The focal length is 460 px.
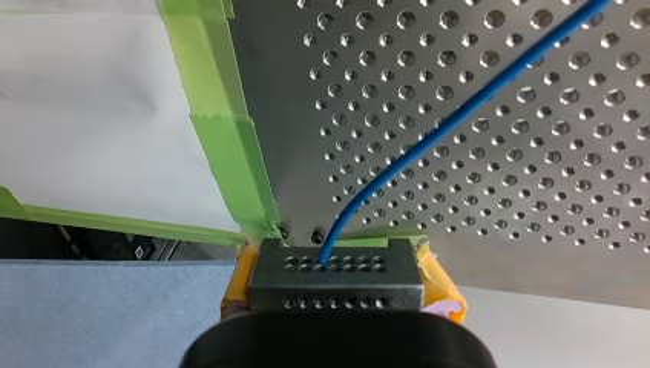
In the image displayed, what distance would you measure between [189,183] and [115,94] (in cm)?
8.5

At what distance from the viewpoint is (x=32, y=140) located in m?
0.381

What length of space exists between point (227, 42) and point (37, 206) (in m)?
0.318

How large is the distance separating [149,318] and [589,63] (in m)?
0.425

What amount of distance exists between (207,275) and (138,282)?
69 mm

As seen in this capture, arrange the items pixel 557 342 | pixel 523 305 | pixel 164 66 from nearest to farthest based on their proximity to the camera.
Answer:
pixel 164 66 < pixel 523 305 < pixel 557 342

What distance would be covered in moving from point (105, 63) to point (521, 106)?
0.830ft

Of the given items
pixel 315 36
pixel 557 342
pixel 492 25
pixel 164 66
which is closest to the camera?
pixel 492 25

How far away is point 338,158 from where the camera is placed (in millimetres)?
303

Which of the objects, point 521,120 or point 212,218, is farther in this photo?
point 212,218

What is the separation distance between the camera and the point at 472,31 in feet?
0.726

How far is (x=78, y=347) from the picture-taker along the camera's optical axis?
495 mm

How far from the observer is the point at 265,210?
0.363 meters

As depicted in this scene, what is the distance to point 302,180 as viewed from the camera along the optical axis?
0.327m

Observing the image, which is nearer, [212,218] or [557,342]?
[212,218]

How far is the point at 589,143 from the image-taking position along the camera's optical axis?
9.84 inches

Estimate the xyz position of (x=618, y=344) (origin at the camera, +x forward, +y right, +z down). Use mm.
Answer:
(413, 260, 132)

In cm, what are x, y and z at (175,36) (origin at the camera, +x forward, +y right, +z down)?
(26.5, -8.7, -9.2)

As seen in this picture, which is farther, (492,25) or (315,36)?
(315,36)

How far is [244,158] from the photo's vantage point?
0.326 metres

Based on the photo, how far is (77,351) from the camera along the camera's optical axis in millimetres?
499

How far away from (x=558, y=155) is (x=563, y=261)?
0.096m

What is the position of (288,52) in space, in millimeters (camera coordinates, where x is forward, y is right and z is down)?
(254, -21, -79)
